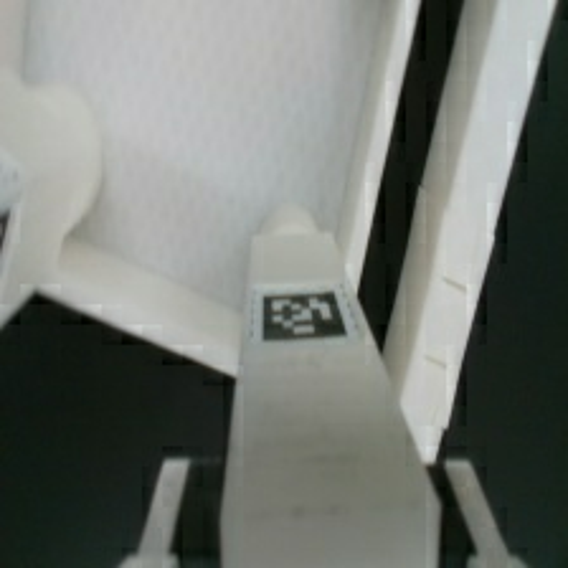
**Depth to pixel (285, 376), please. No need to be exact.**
Approximately 3 inches

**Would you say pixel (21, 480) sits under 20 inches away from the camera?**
Yes

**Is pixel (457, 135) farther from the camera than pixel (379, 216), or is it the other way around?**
Pixel (379, 216)

